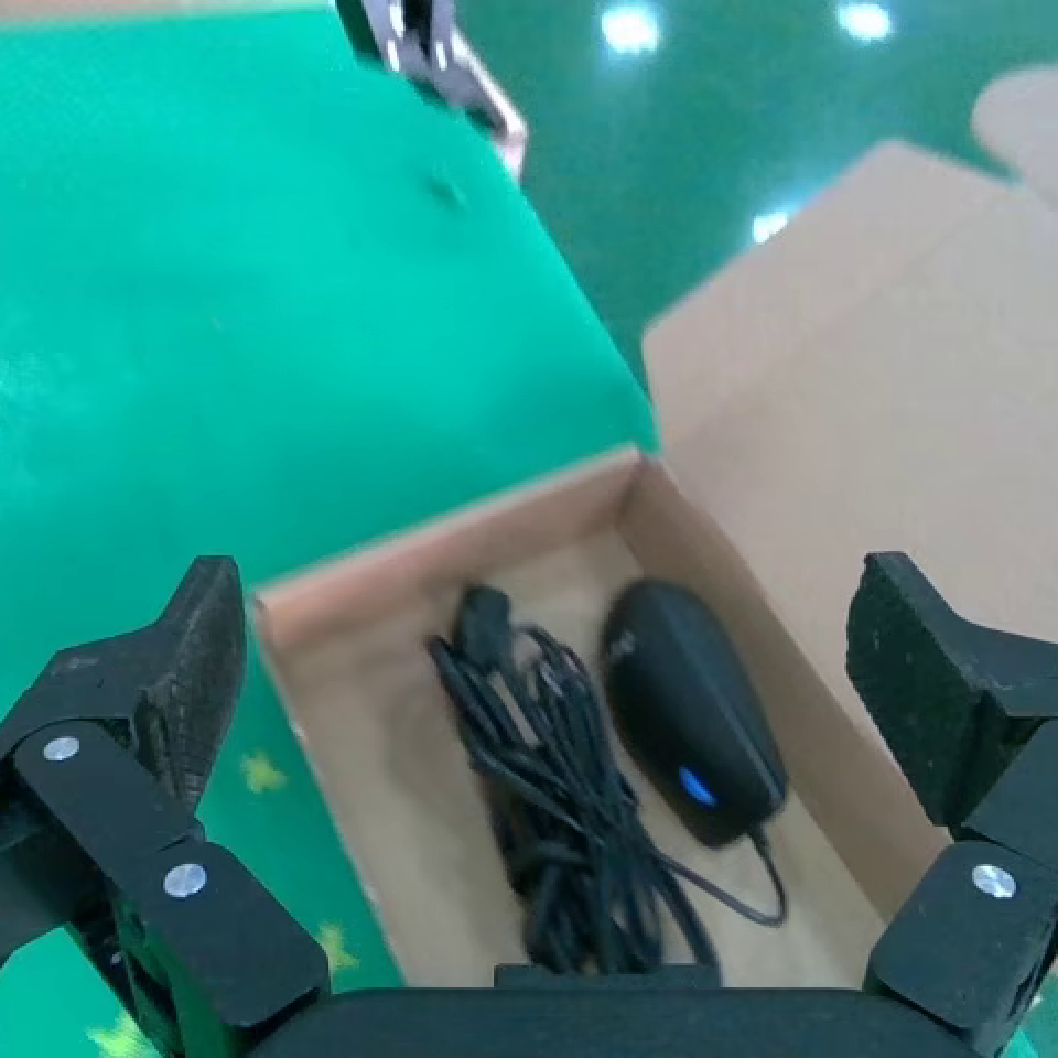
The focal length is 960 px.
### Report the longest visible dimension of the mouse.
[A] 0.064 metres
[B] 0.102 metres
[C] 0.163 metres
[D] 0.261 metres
B

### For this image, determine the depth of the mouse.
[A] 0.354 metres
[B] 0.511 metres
A

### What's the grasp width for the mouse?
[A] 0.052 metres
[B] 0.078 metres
A

